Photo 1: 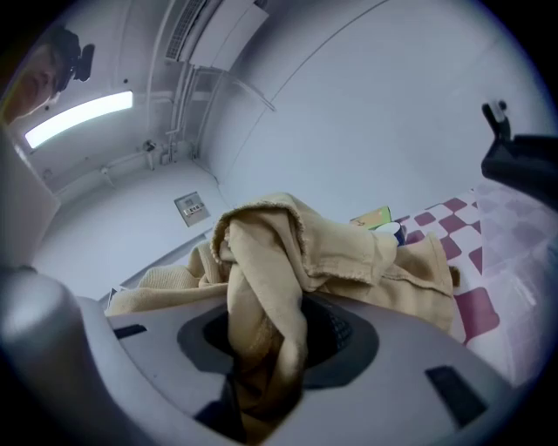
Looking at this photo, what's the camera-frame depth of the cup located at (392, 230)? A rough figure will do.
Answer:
0.3 metres
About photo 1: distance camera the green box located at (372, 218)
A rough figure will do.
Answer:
0.4 metres
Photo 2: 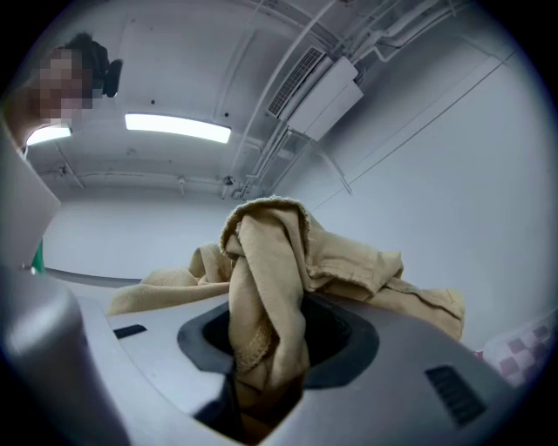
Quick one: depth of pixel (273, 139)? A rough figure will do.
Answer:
1.7 metres
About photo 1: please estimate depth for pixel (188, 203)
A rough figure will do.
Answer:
2.0 metres
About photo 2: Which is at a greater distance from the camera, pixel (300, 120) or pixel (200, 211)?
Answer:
Pixel (200, 211)
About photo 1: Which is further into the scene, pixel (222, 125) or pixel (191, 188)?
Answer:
Pixel (191, 188)
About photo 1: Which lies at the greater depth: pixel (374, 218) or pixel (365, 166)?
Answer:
Pixel (365, 166)
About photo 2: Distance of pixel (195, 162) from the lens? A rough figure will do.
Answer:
1.9 metres
